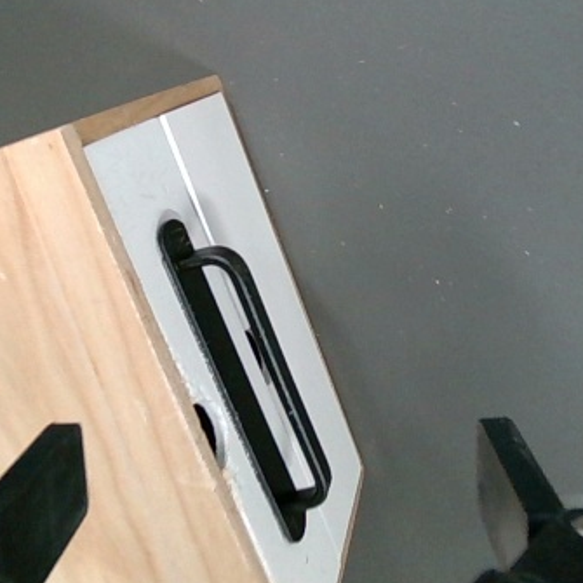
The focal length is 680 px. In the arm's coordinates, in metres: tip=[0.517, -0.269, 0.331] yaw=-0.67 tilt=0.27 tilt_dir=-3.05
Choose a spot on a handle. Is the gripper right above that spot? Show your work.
Handle: pixel (187, 261)
Spot straight below the gripper: (403, 168)
Error right in the image ≈ -0.100 m
Error up in the image ≈ -0.018 m
Image right, in the arm's axes = (cos(yaw), sin(yaw)) = (cos(-0.67), sin(-0.67)) = (0.784, -0.621)
Image up, in the arm's axes = (-sin(yaw), cos(yaw)) = (0.621, 0.784)
Move = error right × image right + error up × image up = -0.100 × (0.784, -0.621) + (-0.018) × (0.621, 0.784) = (-0.090, 0.048) m
New position = tip + move = (0.517, -0.269) + (-0.090, 0.048) = (0.427, -0.221) m
Length of the move = √((-0.090)² + 0.048²) = 0.102 m
Lined up (within 0.02 m)? 0.102 ≥ 0.02, so no
